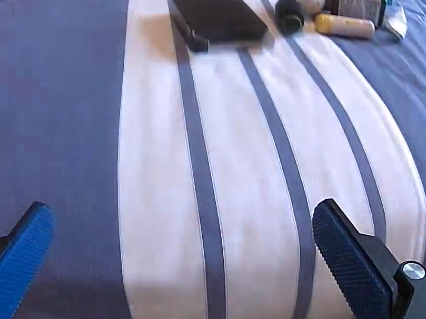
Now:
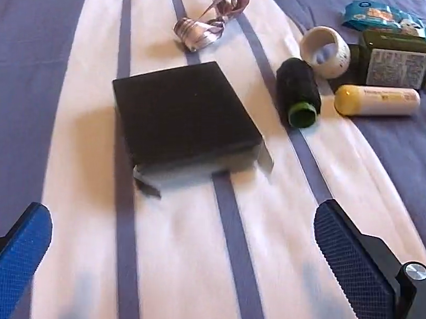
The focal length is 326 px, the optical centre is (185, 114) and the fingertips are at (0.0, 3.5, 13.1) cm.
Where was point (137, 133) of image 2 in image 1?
[192, 18]
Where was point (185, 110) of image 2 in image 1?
[219, 11]
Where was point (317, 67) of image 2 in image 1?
[302, 3]
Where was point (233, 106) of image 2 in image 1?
[249, 13]
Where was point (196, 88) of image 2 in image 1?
[225, 3]
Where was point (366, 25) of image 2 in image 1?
out of view
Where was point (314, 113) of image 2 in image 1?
[299, 22]
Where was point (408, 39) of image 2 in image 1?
out of view
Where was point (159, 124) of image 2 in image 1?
[205, 16]
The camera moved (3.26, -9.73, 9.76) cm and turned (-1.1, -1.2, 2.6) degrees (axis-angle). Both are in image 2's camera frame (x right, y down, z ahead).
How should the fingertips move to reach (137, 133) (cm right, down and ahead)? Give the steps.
Same point in image 1: (192, 18)
Lens distortion: small
Corrected for the turn = (192, 18) rotated by (1.1, 1.2, -2.6) degrees = (194, 11)
Shift in y = 11 − 133 = -122 px
Pixels from centre = 11 − 114 = -103 px
Depth = (focal length × move down − pixels from centre × move ahead) / shift = (326 × (-9.73) − (-103) × 9.76) / (-122) = (-3171.98 − (-1005.28)) / (-122) = -2166.7 / (-122) = 17.8 cm
Right of the camera = (x − centre x) × depth / focal length = (137 − 185) × 17.8 / 326 = -2.6 cm
Down from the camera = (y − centre y) × depth / focal length = (133 − 114) × 17.8 / 326 = 1.0 cm
Offset = (right, down, depth) − fingertips = (-2.6, 1.0, 17.8) − (0.0, 3.5, 13.1) = (-2.6, -2.5, 4.7) cm
Between the fingers? no
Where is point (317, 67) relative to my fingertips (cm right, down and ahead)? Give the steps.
Same point in image 1: (302, 3)
Lens distortion: too large to triangulate
Depth ≈ 21.5 cm
Right of the camera ≈ 9.3 cm
Down from the camera ≈ -3.3 cm
Offset = (right, down, depth) − fingertips = (9.3, -3.3, 21.5) − (0.0, 3.5, 13.1) = (9.3, -6.8, 8.4) cm
Between the fingers? no
